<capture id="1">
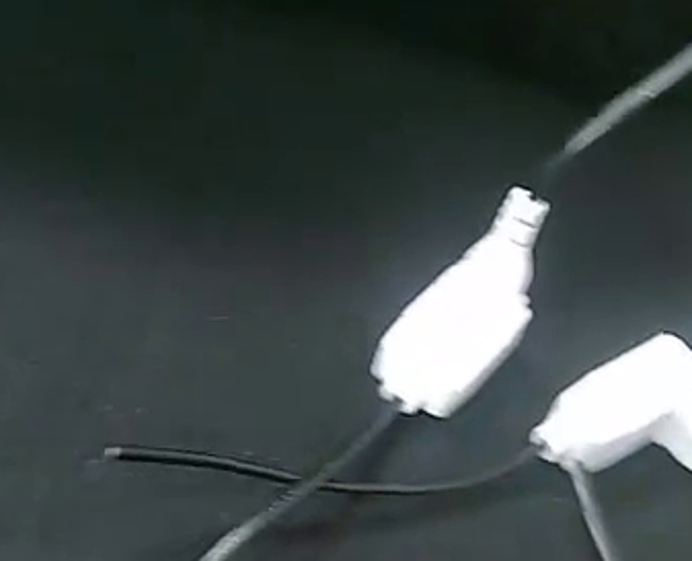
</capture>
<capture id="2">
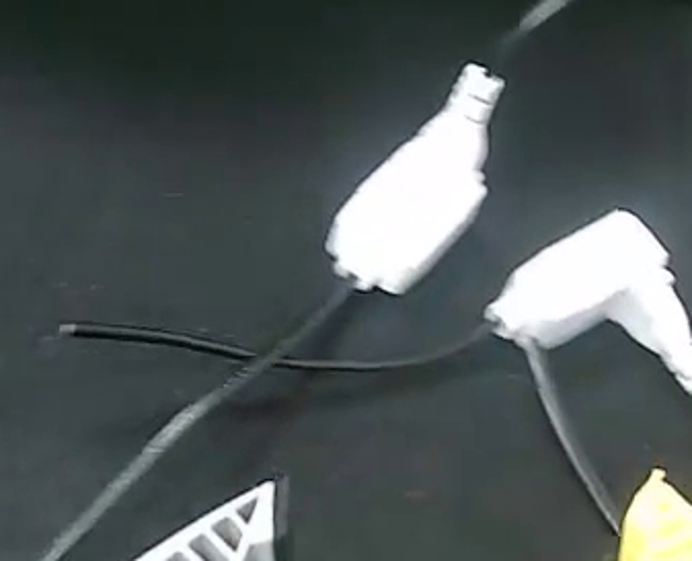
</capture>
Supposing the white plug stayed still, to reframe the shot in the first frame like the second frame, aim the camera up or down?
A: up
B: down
B
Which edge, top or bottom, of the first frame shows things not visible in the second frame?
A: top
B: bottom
A
